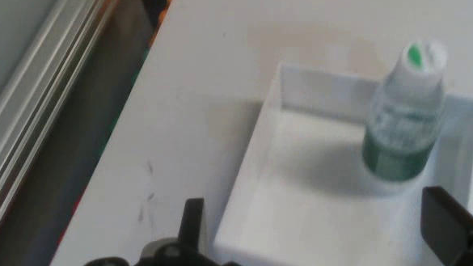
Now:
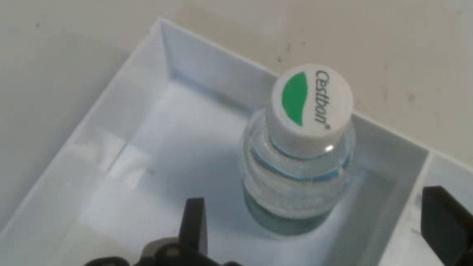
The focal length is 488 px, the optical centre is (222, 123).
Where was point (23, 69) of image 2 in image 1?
[176, 127]
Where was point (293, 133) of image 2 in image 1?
[418, 77]
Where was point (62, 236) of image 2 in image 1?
[244, 225]
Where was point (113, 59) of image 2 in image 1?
[236, 107]
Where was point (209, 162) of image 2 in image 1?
[328, 157]
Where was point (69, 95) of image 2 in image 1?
[214, 136]
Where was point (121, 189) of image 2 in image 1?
[272, 188]
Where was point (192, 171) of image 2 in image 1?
[317, 165]
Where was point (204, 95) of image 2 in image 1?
[308, 115]
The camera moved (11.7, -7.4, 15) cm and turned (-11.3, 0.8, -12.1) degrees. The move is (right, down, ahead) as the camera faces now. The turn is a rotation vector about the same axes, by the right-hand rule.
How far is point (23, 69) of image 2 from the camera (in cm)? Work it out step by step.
Same point in image 1: (176, 127)
Lens distortion: small
Without the rotation = (176, 127) rotated by (11.3, -0.8, 12.1) degrees = (179, 20)
Parallax in x = 179 - 23 = 156 px
Pixels from centre = 179 - 222 = -43 px
Depth = (focal length * move right - pixels from centre * move ahead) / parallax = (488 * 11.7 - (-43) * 15) / 156 = (5709.6 - (-645)) / 156 = 6354.6 / 156 = 40.7 cm
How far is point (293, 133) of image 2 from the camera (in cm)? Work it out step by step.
Same point in image 1: (418, 77)
Lens distortion: small
Without the rotation = (418, 77) rotated by (11.3, -0.8, 12.1) degrees = (432, 21)
Parallax in x = 432 - 293 = 139 px
Pixels from centre = 432 - 222 = 210 px
Depth = (focal length * move right - pixels from centre * move ahead) / parallax = (488 * 11.7 - 210 * 15) / 139 = (5709.6 - 3150) / 139 = 2559.6 / 139 = 18.4 cm
